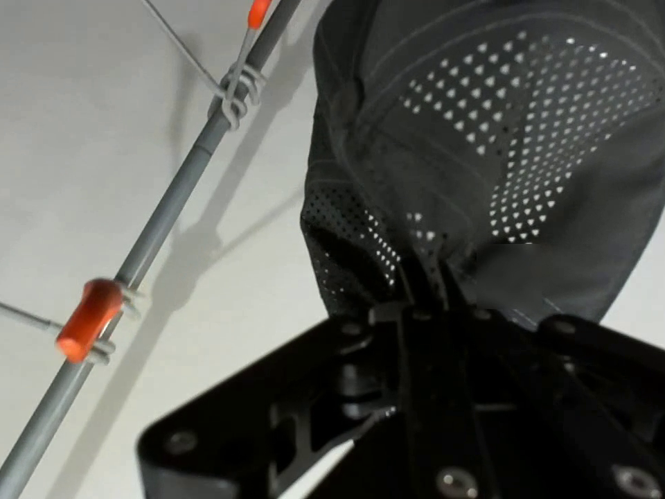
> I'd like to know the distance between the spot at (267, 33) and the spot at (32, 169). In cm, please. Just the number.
44.3
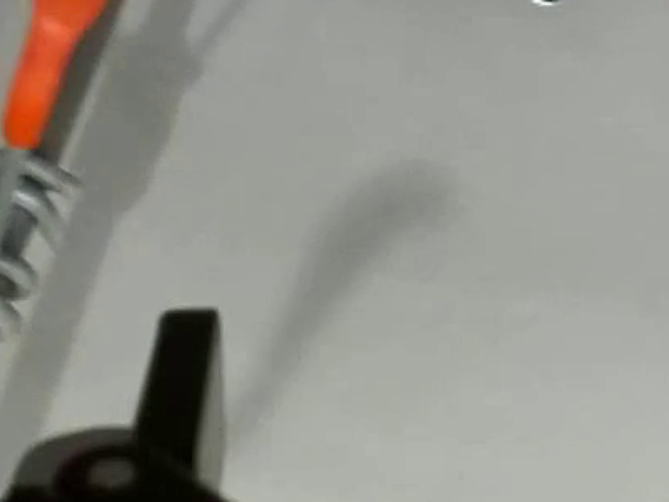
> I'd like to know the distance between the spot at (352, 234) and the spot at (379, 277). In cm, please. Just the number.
3.8
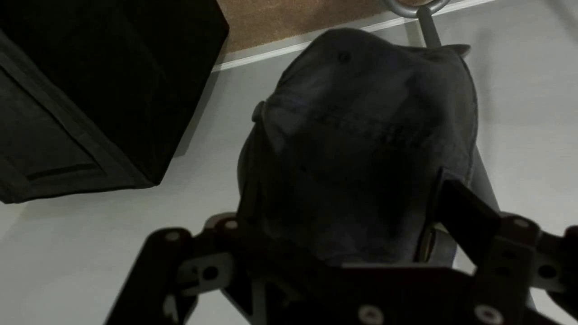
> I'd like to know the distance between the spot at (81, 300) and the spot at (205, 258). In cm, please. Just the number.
83.8
